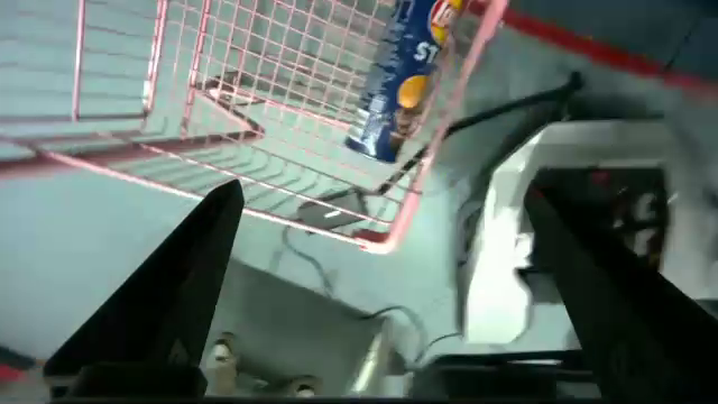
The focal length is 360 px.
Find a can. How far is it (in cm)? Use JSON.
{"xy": [417, 31], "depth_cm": 37.3}
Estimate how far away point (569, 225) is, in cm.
9.8
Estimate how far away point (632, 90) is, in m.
0.856
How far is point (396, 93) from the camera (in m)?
0.397
